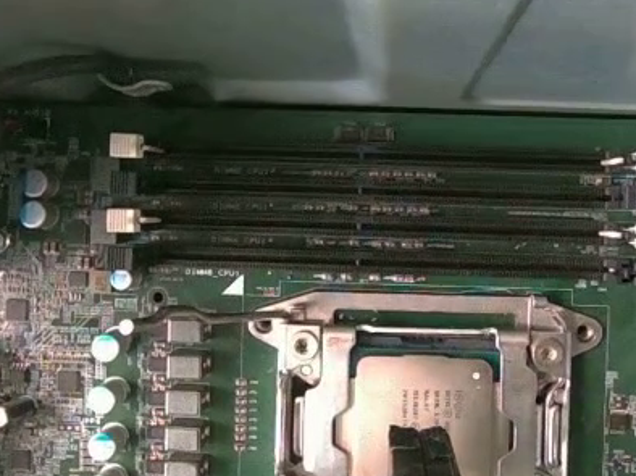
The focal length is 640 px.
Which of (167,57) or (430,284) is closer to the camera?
(167,57)

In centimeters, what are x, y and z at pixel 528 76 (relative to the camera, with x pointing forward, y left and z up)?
(14.2, -4.9, 3.7)

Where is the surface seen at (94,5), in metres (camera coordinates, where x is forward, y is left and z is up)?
(0.119, 0.041, 0.043)

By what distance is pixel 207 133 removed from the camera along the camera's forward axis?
0.628 feet

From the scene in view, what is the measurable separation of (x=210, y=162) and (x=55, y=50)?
54 mm

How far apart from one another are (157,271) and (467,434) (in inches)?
3.98

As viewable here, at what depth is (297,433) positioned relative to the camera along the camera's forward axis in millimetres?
187

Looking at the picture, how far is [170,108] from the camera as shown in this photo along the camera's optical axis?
0.631 feet

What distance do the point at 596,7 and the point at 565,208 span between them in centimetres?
9.6

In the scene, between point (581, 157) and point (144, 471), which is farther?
point (144, 471)

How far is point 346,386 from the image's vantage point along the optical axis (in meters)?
0.182

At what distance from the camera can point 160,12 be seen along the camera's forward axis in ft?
0.397

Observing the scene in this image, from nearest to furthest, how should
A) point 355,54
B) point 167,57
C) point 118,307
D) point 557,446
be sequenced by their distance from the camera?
point 355,54, point 167,57, point 557,446, point 118,307

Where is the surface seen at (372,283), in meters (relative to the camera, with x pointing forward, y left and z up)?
(0.187, -0.016, -0.013)

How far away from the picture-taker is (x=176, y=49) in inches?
5.86

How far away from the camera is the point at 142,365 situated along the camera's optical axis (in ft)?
0.644

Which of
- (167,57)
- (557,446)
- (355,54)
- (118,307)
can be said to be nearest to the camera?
(355,54)

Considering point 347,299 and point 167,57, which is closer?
point 167,57

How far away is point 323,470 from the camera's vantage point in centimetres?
18.4

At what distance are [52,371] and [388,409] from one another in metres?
0.101

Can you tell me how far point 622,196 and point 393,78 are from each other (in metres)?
0.073

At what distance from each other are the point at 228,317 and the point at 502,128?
0.097 metres

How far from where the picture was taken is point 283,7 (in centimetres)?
11.2
